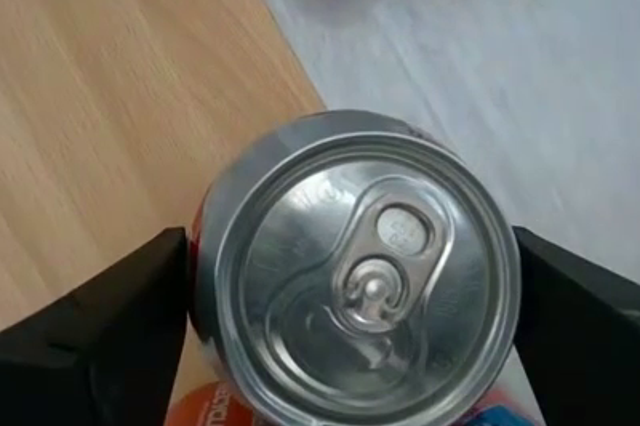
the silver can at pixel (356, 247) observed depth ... 85 mm
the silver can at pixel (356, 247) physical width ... 57 mm
